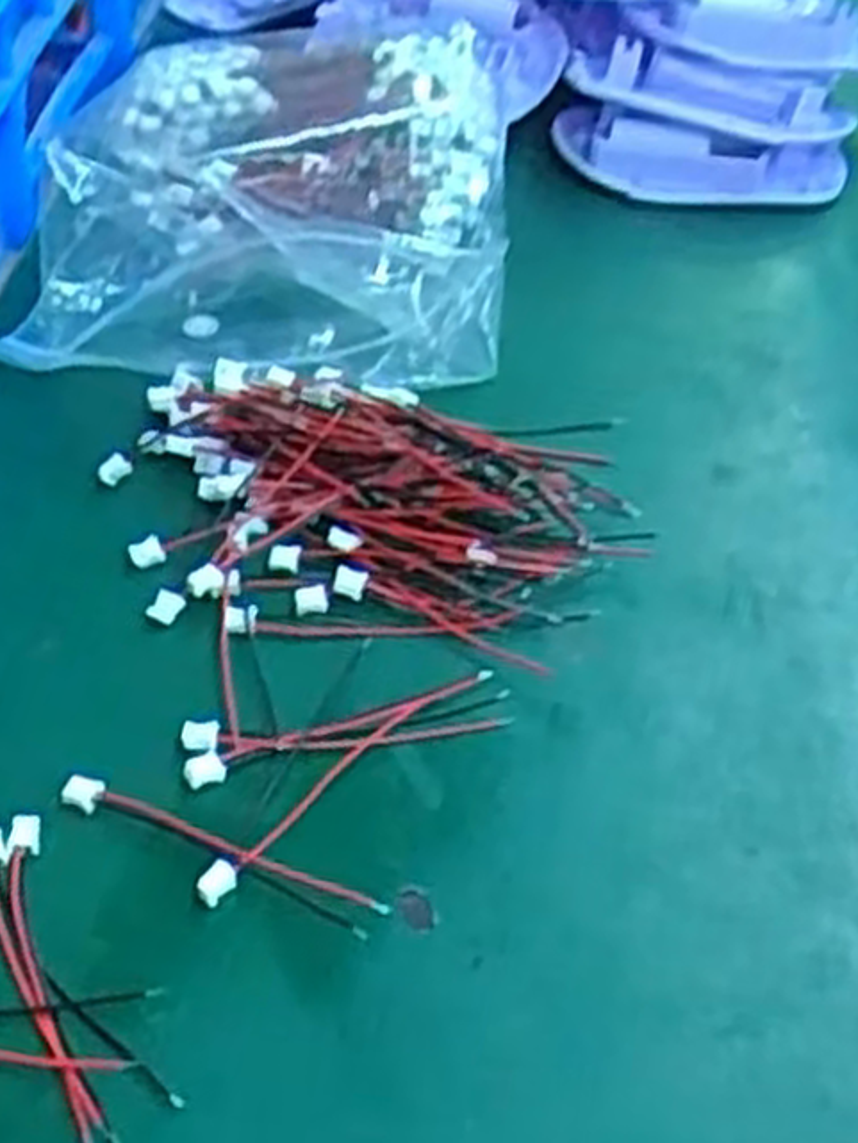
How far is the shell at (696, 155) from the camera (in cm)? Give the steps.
Endpoints: (550, 140), (843, 190)
Physical size: about 9.8 cm
Size in pixels = sqrt((843 - 550)^2 + (190 - 140)^2) = 297 px
Focal length: about 1430 px
Distance = focal length * physical size / size in pixels = 1430 * 9.8 / 297 = 47.2 cm
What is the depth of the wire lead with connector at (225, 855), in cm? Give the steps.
Endpoints: (62, 804), (366, 934)
Physical size: about 6.5 cm
Size in pixels = sqrt((366 - 62)^2 + (934 - 804)^2) = 331 px
Distance = focal length * physical size / size in pixels = 1430 * 6.5 / 331 = 28.1 cm
